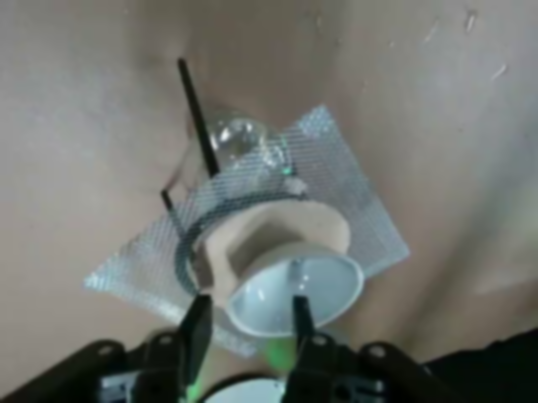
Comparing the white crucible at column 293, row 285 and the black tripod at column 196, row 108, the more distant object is the black tripod.
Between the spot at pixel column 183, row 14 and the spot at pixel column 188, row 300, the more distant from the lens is the spot at pixel column 183, row 14.
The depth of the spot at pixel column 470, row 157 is 36.4 cm.
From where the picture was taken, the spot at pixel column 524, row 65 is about 30.2 cm away.
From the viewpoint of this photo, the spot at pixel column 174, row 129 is 24.6 cm away.
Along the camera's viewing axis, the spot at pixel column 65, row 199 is 25.6 cm out.
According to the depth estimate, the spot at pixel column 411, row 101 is 29.1 cm from the camera.
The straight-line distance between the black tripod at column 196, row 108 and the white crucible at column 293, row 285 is 12.0 cm.
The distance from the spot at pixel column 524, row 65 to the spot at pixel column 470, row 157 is 9.9 cm.
